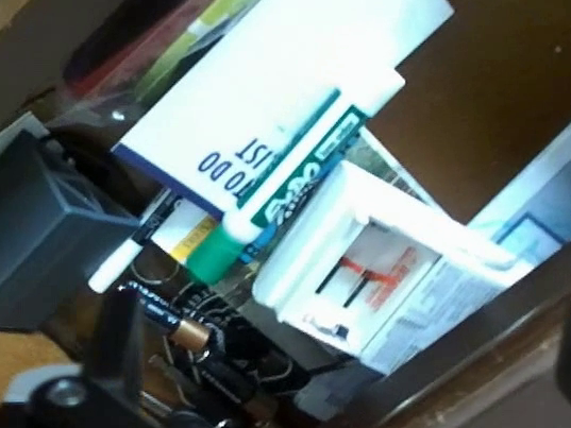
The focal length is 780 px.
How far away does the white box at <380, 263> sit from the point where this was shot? About 32.8 centimeters.
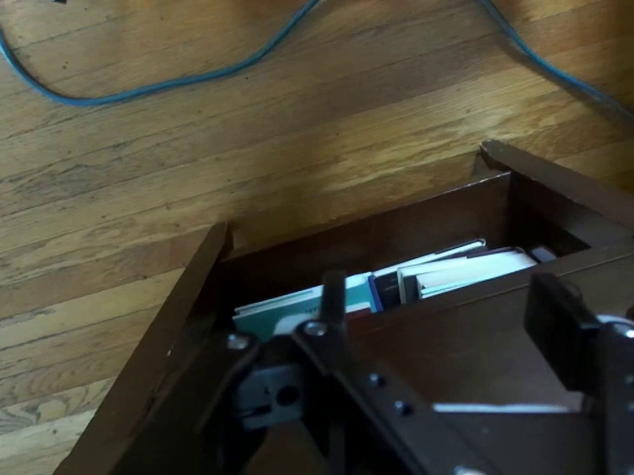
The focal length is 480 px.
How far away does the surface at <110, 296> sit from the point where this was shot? About 82.2 centimeters.
